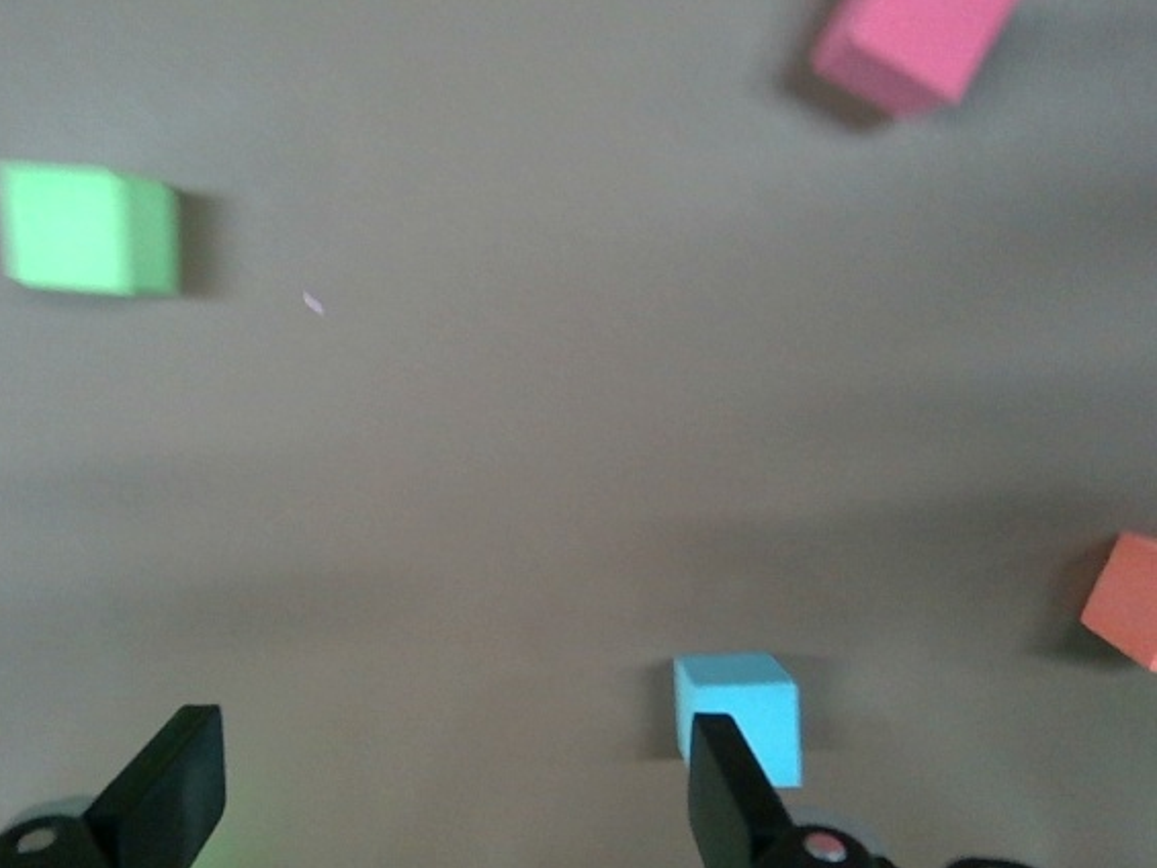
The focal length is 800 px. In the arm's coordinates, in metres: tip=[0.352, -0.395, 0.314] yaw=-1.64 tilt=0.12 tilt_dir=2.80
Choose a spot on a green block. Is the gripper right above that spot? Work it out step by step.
Green block: at (84, 228)
Spot straight below the gripper: (508, 444)
Gap right in the image ~ -0.210 m
Gap up in the image ~ 0.128 m
Image right, in the arm's axes = (cos(yaw), sin(yaw)) = (cos(-1.64), sin(-1.64)) = (-0.069, -0.998)
Image up, in the arm's axes = (-sin(yaw), cos(yaw)) = (0.998, -0.069)
Move = gap right * image right + gap up * image up = -0.210 * (-0.069, -0.998) + 0.128 * (0.998, -0.069) = (0.142, 0.201) m
Target = tip + move = (0.352, -0.395) + (0.142, 0.201) = (0.494, -0.194) m
Length of the move = sqrt(0.142**2 + 0.201**2) = 0.246 m
Lined up (within 0.02 m)? 0.246 >= 0.02, so no
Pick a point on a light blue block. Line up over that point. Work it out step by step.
Light blue block: at (744, 686)
Spot straight below the gripper: (508, 444)
Gap right in the image ~ 0.133 m
Gap up in the image ~ -0.131 m
Image right, in the arm's axes = (cos(yaw), sin(yaw)) = (cos(-1.64), sin(-1.64)) = (-0.069, -0.998)
Image up, in the arm's axes = (-sin(yaw), cos(yaw)) = (0.998, -0.069)
Move = gap right * image right + gap up * image up = 0.133 * (-0.069, -0.998) + (-0.131) * (0.998, -0.069) = (-0.140, -0.124) m
Target = tip + move = (0.352, -0.395) + (-0.140, -0.124) = (0.212, -0.519) m
Length of the move = sqrt((-0.140)**2 + (-0.124)**2) = 0.187 m
Lined up already (within 0.02 m)? 0.187 >= 0.02, so no
